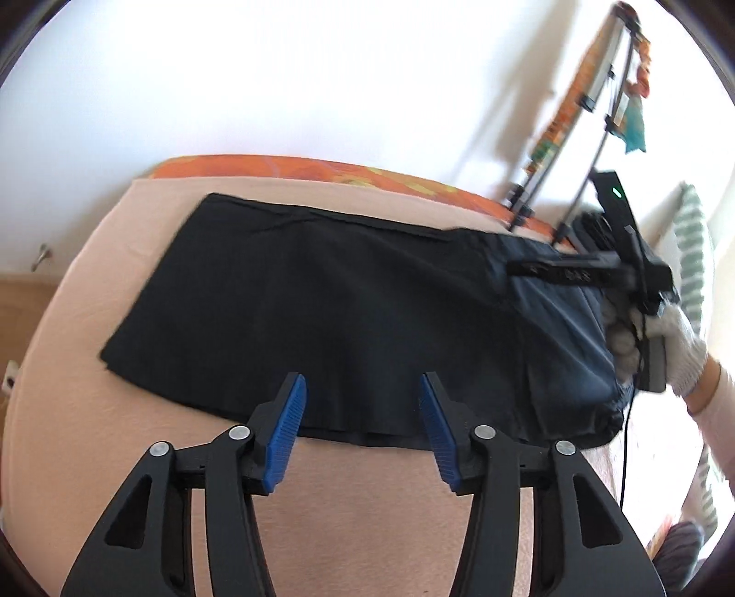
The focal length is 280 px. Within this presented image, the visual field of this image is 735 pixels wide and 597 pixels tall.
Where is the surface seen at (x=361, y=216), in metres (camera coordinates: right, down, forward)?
(-0.002, -0.092, 0.282)

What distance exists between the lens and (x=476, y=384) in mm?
184

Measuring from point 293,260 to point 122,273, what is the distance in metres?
0.16

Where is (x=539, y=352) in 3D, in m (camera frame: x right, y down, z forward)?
(0.156, 0.042, 0.214)

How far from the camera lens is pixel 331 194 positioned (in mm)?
310

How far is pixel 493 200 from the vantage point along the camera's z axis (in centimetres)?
45.4

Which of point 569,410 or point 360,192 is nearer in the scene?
point 569,410

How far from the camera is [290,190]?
30.0 centimetres

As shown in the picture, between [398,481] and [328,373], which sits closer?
[398,481]

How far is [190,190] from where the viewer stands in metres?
0.27

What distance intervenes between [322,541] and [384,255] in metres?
0.22

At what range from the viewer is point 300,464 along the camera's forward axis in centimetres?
13.2

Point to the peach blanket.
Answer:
[133, 455]

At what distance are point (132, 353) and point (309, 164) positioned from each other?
1.094 ft

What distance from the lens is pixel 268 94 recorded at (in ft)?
0.95

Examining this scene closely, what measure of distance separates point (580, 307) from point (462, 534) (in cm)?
30.4

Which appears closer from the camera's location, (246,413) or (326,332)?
(246,413)

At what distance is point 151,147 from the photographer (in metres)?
0.30
